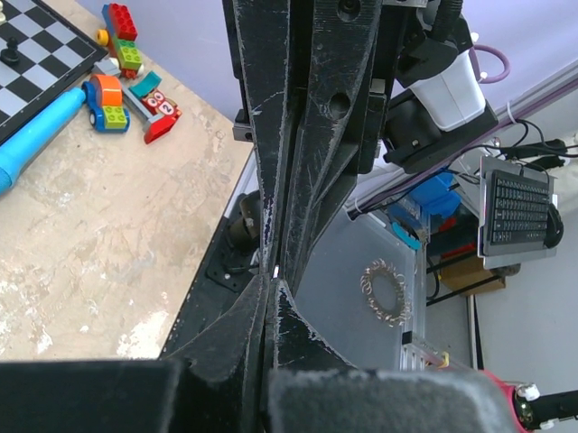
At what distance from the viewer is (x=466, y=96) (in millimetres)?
407

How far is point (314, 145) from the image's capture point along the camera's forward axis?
15.0 cm

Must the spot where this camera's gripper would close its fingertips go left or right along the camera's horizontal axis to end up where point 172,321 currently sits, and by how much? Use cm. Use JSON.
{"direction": "left", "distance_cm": 17.1}

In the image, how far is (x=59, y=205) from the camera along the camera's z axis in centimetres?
55.8

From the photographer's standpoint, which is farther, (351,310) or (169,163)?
(351,310)

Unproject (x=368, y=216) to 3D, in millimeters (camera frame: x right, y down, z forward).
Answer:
(211, -1, 1034)

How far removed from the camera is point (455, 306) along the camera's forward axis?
8.938ft

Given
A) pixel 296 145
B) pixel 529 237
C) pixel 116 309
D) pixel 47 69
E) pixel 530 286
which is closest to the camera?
pixel 296 145

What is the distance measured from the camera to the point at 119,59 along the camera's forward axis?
698mm

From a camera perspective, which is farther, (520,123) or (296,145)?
(520,123)

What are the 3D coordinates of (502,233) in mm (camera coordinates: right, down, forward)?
(386, 30, 694)

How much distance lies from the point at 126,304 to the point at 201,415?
1.872ft

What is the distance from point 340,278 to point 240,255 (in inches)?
10.12

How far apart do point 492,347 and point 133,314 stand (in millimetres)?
2640

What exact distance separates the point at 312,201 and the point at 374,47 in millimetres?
65

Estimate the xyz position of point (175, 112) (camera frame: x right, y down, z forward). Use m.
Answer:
(-0.217, -0.200, 0.745)

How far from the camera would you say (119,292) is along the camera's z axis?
1.835ft

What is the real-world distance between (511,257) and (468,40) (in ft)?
1.885

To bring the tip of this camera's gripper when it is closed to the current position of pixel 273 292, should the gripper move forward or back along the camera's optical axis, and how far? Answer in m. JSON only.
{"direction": "back", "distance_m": 0.027}

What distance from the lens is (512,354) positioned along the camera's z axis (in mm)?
2431

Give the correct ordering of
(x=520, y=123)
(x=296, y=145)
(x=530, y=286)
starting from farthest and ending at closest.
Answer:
(x=530, y=286), (x=520, y=123), (x=296, y=145)

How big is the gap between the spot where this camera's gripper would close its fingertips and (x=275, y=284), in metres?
0.020

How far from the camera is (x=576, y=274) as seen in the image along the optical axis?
2.436 metres

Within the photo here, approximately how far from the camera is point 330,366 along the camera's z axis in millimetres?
71

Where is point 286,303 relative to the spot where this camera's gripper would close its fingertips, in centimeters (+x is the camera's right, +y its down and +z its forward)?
(0.7, -0.1, -3.7)

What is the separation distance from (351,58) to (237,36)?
0.049 metres

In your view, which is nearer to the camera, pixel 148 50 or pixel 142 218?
pixel 142 218
